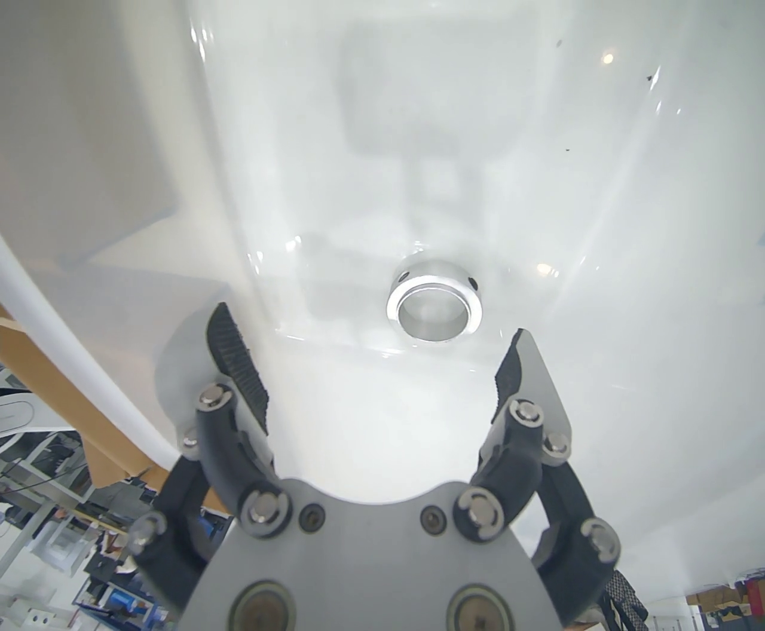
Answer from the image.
From the image, the width of the metal collar near 432,303 is estimated at 4.8 cm.
Measured from the camera, the metal collar near 432,303 is 15.8 cm away.
